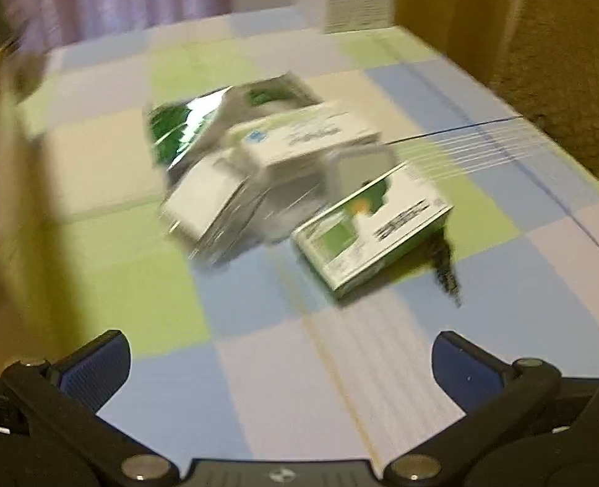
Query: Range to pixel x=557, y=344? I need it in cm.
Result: It's about 32.1 cm away.
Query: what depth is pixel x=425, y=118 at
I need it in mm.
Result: It's 539 mm away.
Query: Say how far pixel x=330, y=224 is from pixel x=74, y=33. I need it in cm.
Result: My estimate is 152.8 cm.
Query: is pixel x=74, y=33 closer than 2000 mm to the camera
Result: Yep
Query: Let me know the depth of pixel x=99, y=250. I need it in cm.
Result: About 38.1 cm.
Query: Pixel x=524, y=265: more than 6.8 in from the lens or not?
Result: Yep
